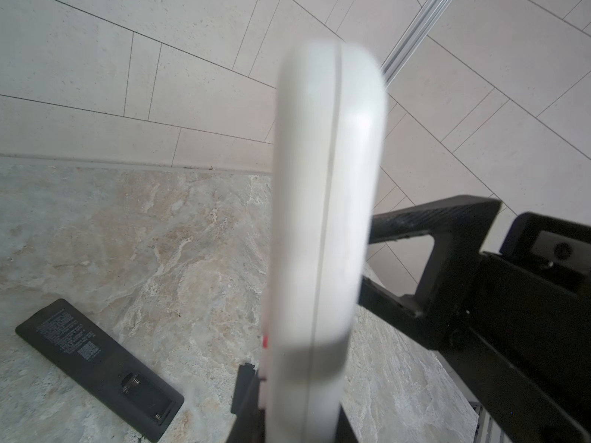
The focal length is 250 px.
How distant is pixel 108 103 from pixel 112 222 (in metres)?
0.178

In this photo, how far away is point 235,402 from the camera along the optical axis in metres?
0.302

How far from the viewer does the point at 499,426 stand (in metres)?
0.087

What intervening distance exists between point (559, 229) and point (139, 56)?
490mm

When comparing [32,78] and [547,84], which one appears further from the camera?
[547,84]

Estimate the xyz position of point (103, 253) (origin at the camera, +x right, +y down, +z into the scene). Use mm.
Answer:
(-263, 41, 328)

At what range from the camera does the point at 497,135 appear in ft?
1.853

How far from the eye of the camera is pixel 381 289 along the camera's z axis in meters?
0.117

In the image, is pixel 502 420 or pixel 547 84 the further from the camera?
pixel 547 84

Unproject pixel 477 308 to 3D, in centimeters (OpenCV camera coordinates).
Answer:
(8.1, 3.7, 11.4)

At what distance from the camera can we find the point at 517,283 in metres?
0.100

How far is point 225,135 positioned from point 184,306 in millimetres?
366

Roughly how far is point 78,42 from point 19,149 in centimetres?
17.7

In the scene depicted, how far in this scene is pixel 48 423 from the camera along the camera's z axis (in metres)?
0.207

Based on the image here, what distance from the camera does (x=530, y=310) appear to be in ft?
0.306

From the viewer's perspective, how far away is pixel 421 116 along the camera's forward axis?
65.7 cm

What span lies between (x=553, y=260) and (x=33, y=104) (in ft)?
1.789

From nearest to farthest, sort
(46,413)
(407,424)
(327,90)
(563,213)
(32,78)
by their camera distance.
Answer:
(327,90)
(46,413)
(32,78)
(407,424)
(563,213)

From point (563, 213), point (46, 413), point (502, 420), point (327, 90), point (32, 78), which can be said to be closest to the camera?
point (327, 90)

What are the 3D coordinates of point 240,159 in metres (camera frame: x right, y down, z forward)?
(-0.144, -0.145, 0.643)

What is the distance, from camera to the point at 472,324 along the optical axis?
11.0 centimetres

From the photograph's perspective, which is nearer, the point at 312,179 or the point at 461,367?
the point at 312,179

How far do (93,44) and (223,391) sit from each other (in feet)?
1.517
